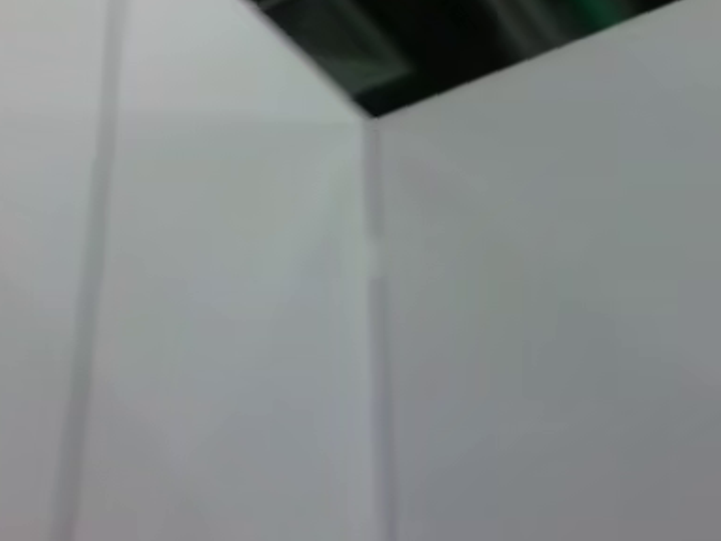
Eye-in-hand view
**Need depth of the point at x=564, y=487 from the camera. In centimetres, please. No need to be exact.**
around 85 cm

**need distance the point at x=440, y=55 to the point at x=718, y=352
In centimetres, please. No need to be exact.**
around 157 cm

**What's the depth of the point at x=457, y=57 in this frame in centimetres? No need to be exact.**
around 233 cm

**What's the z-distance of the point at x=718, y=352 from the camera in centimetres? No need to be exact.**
around 83 cm

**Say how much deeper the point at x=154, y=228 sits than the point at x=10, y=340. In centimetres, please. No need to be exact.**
around 13 cm

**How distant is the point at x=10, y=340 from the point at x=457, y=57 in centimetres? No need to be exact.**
around 182 cm

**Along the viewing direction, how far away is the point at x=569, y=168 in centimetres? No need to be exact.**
around 93 cm

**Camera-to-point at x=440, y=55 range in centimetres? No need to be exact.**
around 231 cm

